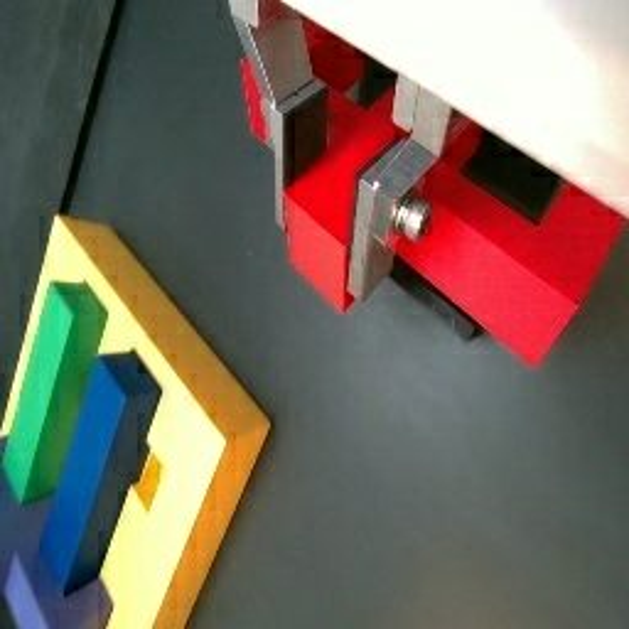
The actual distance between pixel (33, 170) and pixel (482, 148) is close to 421 mm.
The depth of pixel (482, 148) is 203 mm.
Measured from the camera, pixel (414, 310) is 236 mm away.
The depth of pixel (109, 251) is 336 mm.
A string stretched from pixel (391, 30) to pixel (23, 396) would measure 346 mm.
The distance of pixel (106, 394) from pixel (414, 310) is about 202 mm.
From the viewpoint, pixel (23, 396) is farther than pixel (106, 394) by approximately 51 mm.
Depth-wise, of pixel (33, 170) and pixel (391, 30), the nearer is pixel (391, 30).
